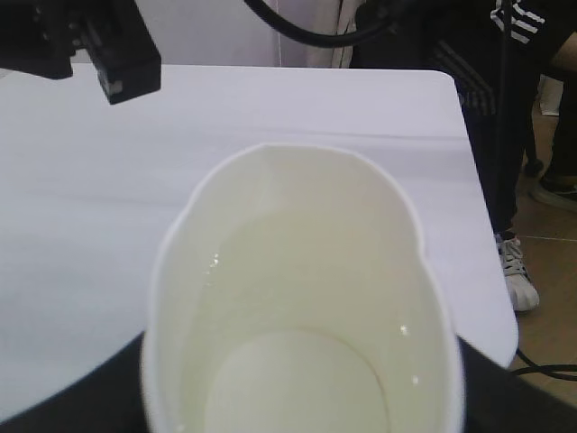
[request] How far does the camera sit from the spot at pixel (38, 414)?
[reply] approx. 6.5 centimetres
[request] As seen in the photo, which lies farther from the camera: the spot at pixel (534, 308) or the spot at pixel (500, 376)?
[reply] the spot at pixel (534, 308)
[request] How far is the spot at pixel (500, 376) to the spot at pixel (38, 414)?
[reply] approx. 7.3 centimetres
[request] What's the distance to the spot at pixel (523, 396) from the camera position?
[reply] approx. 6.9 centimetres
